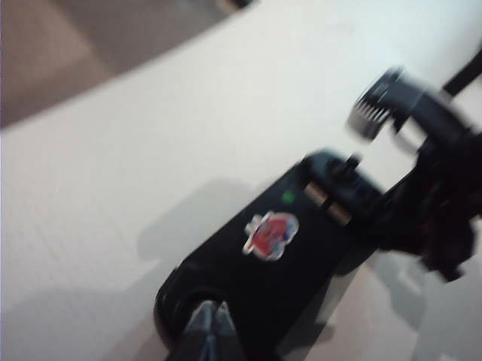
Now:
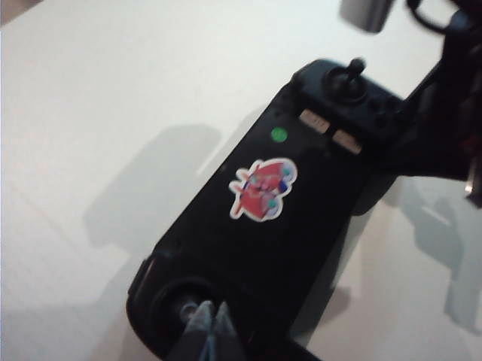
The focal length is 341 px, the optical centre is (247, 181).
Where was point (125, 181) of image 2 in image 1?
[167, 211]
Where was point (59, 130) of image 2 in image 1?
[128, 166]
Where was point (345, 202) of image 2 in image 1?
[331, 258]
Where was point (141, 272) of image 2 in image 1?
[171, 277]
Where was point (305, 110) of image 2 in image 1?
[311, 183]
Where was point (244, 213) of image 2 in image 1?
[253, 251]
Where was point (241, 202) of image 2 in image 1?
[252, 241]
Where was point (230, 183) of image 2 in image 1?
[247, 225]
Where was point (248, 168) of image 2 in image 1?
[262, 216]
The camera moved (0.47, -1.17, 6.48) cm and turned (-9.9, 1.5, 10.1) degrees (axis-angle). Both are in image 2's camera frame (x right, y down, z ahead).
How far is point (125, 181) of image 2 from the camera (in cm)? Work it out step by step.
Same point in image 1: (167, 211)
Lens distortion: small
Corrected for the turn = (167, 211) rotated by (9.9, -1.5, -10.1) degrees = (159, 167)
Shift in x = 159 - 125 = 34 px
Pixels from centre = 159 - 247 = -88 px
Depth = (focal length * move right - pixels from centre * move ahead) / shift = (341 * 0.47 - (-88) * 6.48) / 34 = (160.27 - (-570.24)) / 34 = 730.51 / 34 = 21.5 cm
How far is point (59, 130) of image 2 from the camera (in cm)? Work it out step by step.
Same point in image 1: (128, 166)
Lens distortion: small
Corrected for the turn = (128, 166) rotated by (9.9, -1.5, -10.1) degrees = (110, 129)
Shift in x = 110 - 59 = 51 px
Pixels from centre = 110 - 247 = -137 px
Depth = (focal length * move right - pixels from centre * move ahead) / shift = (341 * 0.47 - (-137) * 6.48) / 51 = (160.27 - (-887.76)) / 51 = 1048.03 / 51 = 20.5 cm
